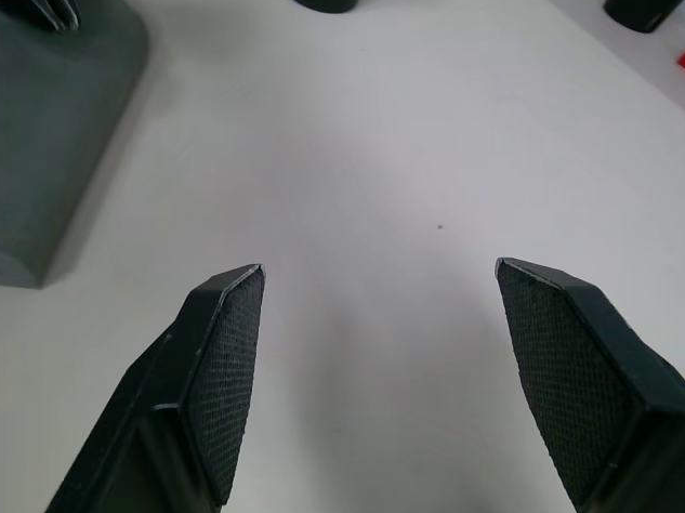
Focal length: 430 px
How long would a straight line from the spot at (215, 339) to the spot at (231, 470) be?
A. 2.5 cm
B. 5.3 cm
C. 11.1 cm
A
how far away is the spot at (215, 339) from the camera in this shot
A. 14.8 cm
B. 6.7 cm
C. 3.1 cm
B
Give the depth of the spot at (592, 407) relative to the camera.
A. 6.5 cm
B. 13.0 cm
A
